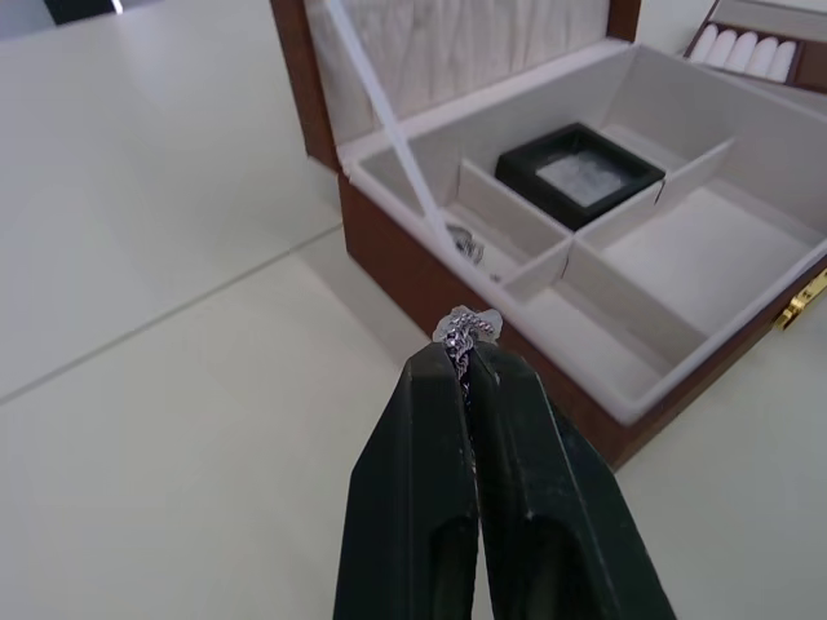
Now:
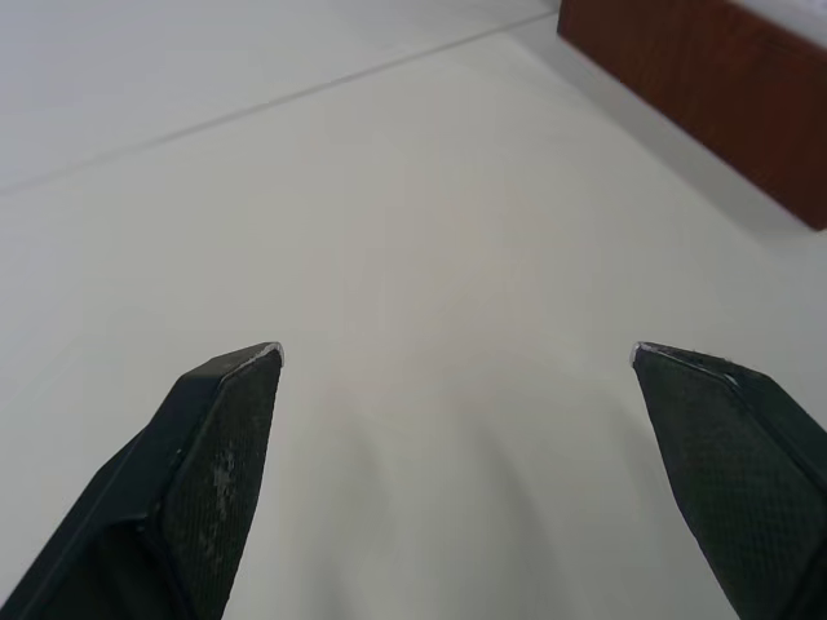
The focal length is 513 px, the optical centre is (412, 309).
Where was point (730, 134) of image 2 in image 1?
hidden
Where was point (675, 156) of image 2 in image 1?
hidden
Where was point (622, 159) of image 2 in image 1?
hidden
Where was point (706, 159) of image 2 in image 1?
hidden
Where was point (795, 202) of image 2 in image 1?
hidden
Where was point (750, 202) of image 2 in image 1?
hidden
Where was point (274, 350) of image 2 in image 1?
on the gripper
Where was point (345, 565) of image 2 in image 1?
out of view
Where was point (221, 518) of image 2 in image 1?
on the gripper
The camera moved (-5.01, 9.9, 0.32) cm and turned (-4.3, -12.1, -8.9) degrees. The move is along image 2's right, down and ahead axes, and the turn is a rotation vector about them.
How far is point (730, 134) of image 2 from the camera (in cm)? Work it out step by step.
Same point in image 1: hidden, so can't triangulate
Estimated depth: about 21.6 cm
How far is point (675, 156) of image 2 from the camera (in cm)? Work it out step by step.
Same point in image 1: hidden, so can't triangulate
Estimated depth: about 23.6 cm
